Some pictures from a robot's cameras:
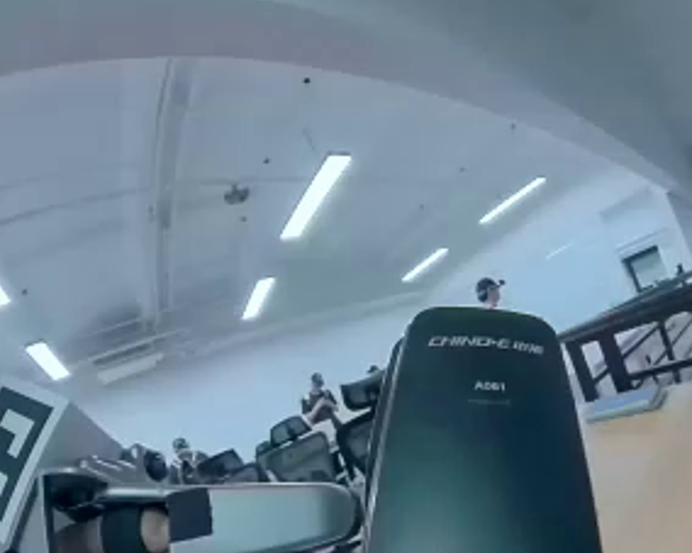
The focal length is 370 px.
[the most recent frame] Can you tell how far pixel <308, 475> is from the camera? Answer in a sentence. It's about 2.57 metres away.
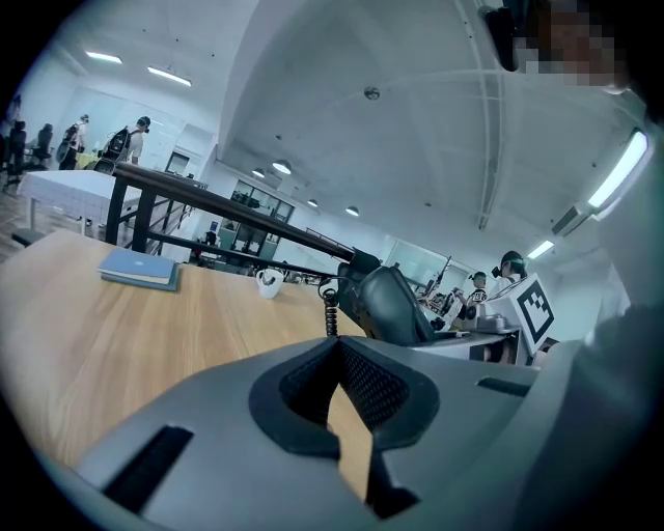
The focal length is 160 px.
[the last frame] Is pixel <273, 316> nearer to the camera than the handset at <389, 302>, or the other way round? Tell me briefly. The handset at <389, 302>, by the look of it.
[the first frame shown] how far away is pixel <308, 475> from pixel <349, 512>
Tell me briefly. Best guess: 2.81 metres.
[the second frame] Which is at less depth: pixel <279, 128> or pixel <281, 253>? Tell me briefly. Going with pixel <279, 128>.
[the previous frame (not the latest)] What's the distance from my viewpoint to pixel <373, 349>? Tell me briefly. Somewhere near 5.73 metres.
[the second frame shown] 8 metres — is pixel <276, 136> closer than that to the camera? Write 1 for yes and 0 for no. 1
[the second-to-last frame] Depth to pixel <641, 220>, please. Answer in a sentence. I'd say 4.20 metres.
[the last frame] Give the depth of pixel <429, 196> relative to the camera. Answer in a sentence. That's 3.54 metres.
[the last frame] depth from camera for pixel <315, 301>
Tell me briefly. Around 0.72 metres.
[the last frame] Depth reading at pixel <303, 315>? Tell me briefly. 0.55 metres, roughly.
